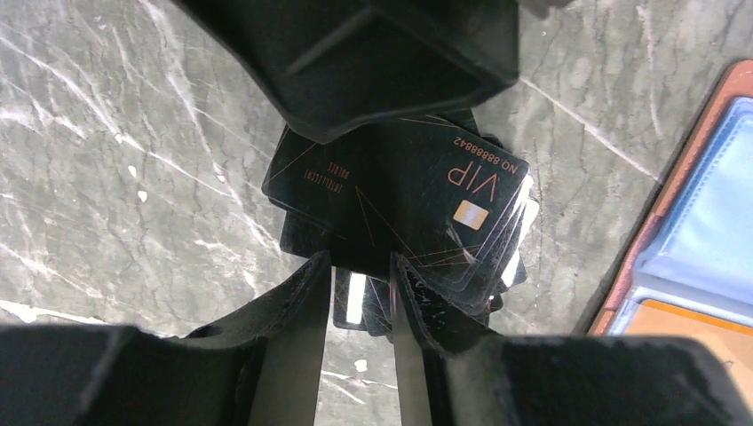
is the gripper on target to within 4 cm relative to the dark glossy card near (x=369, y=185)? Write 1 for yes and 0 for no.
1

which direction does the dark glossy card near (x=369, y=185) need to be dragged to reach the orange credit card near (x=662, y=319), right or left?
Right.

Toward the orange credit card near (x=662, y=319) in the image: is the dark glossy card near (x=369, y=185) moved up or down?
Down.

